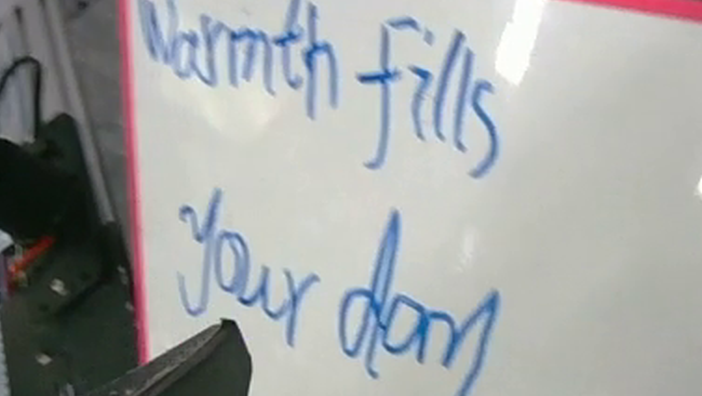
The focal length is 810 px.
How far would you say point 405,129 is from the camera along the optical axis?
0.978ft

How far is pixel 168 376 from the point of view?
11.3 centimetres

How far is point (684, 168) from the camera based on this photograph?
0.725 ft

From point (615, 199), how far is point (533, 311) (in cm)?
5.3

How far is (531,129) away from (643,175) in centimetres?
4.2

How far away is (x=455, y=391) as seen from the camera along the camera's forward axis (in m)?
0.305

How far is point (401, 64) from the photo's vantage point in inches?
11.57

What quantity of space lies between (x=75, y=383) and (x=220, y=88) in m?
0.298

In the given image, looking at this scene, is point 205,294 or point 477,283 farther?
point 205,294

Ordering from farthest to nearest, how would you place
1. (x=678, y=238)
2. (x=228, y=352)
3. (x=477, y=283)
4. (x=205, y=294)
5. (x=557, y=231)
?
(x=205, y=294) > (x=477, y=283) > (x=557, y=231) > (x=678, y=238) > (x=228, y=352)

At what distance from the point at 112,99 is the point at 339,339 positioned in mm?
448

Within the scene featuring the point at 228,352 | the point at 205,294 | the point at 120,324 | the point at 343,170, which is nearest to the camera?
the point at 228,352

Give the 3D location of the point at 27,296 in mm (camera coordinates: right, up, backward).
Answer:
(-238, -76, -648)

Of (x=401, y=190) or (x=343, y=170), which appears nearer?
(x=401, y=190)

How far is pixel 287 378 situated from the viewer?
38.5cm

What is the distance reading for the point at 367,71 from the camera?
0.306m

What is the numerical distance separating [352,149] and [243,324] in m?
0.126

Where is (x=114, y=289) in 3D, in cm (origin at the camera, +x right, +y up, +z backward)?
(-16.5, -6.6, -60.7)

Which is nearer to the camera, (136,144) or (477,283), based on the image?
(477,283)

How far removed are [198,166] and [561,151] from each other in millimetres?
205

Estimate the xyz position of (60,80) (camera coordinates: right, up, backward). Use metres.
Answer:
(-0.254, 0.103, -0.783)

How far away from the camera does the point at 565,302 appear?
0.851 feet

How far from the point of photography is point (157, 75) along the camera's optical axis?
1.356 feet
